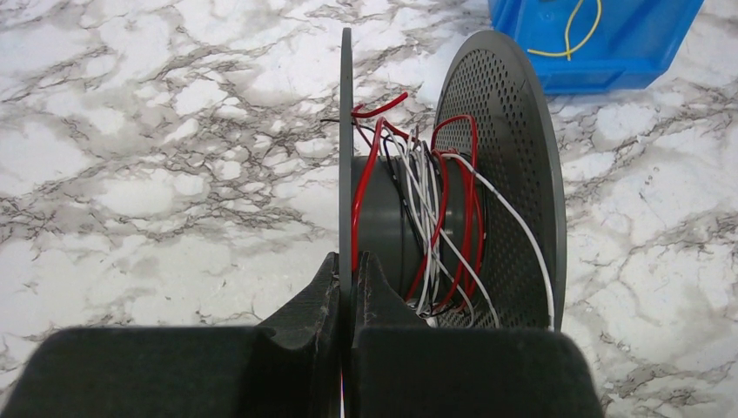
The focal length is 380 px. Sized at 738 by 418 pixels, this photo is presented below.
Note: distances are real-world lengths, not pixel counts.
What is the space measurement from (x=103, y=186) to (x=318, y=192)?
226 millimetres

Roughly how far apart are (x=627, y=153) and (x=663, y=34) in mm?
114

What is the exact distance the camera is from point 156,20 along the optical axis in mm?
444

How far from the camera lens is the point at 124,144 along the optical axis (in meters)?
0.403

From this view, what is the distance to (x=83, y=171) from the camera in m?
0.395

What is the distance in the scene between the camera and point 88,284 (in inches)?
14.38

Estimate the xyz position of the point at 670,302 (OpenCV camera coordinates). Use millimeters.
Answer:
(285, 85, 357)

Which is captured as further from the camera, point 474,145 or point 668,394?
point 668,394

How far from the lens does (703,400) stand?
335mm

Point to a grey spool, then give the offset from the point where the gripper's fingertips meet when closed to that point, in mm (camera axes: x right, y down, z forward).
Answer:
(383, 218), offset (12, -17, 14)

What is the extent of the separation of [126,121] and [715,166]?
24.89 inches

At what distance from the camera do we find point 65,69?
428 millimetres

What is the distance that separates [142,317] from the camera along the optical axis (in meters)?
0.357

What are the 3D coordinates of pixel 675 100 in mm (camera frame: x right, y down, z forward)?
(334, -124, 411)

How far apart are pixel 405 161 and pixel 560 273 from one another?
0.269ft

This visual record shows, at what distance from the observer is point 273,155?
0.398 m

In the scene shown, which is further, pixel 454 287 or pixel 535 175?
pixel 454 287

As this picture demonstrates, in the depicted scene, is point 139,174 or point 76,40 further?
point 76,40
